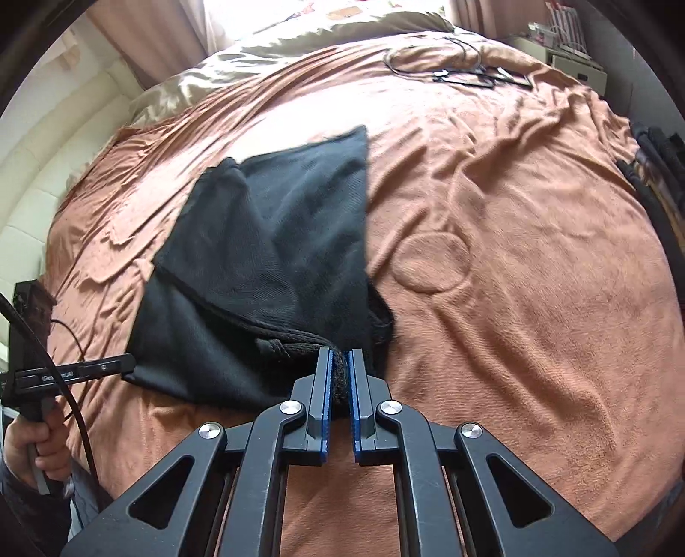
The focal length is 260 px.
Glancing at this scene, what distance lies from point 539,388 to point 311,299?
0.579ft

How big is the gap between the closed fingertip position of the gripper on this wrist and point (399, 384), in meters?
0.055

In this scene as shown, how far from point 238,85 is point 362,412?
92.2 centimetres

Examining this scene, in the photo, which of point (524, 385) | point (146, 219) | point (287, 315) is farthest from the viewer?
point (146, 219)

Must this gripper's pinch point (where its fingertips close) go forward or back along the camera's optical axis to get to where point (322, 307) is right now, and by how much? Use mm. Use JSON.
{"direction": "forward", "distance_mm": 65}

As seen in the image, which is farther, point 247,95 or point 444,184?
point 247,95

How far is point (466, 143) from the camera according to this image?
24.5 cm

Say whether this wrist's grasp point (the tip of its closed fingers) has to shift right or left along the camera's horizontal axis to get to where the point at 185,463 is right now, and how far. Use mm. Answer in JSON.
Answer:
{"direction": "left", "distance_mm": 48}

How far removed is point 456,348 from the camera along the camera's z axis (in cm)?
16.1

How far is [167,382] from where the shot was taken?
0.199 m

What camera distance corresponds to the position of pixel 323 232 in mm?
227

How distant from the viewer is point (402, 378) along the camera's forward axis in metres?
0.161

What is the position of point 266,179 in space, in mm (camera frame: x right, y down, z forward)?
(-90, -132, 304)

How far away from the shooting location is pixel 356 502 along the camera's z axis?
128mm

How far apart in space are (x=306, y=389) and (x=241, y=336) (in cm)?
11.8

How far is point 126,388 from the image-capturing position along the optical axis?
0.717ft

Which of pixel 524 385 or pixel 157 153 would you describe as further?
pixel 157 153

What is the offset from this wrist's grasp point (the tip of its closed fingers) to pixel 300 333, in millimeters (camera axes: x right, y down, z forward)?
(-28, -4, 52)

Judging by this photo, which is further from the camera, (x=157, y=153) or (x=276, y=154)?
(x=157, y=153)

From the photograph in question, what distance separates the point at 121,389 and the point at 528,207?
0.473 m

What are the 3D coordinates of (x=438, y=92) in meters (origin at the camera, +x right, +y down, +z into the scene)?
(0.168, -0.330, 0.343)

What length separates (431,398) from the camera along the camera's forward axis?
15.0 centimetres

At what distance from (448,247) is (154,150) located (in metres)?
0.931

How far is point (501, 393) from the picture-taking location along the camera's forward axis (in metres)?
0.138

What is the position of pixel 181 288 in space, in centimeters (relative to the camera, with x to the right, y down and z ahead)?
(-15.7, 0.2, 23.3)

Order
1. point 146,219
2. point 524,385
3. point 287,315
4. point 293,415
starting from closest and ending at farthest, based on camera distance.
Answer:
point 293,415 < point 524,385 < point 287,315 < point 146,219

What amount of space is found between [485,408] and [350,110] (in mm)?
445
